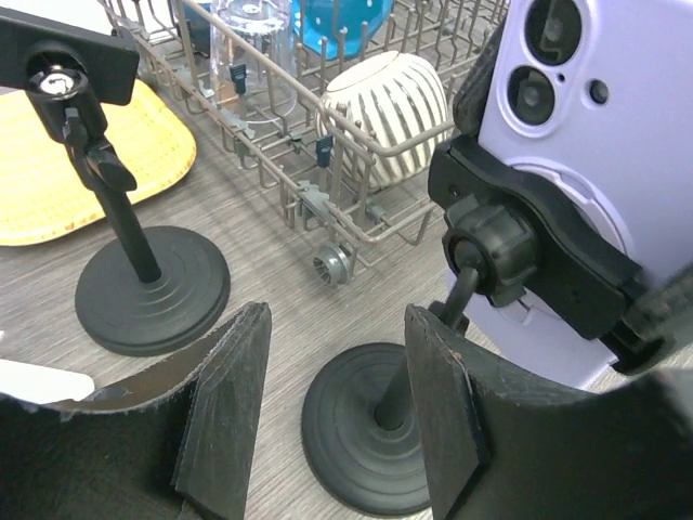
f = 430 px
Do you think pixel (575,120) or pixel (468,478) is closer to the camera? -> pixel (468,478)
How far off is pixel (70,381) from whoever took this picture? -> 10.9 inches
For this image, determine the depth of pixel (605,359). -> 5.3 inches
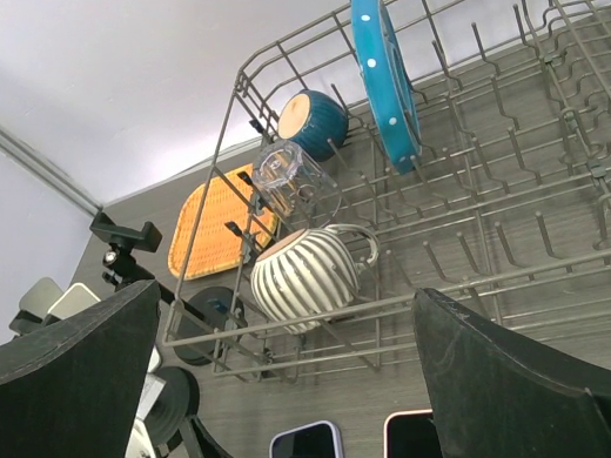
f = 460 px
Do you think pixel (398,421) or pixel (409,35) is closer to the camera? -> pixel (398,421)
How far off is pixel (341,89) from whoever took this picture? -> 28.1 inches
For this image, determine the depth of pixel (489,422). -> 3.6 inches
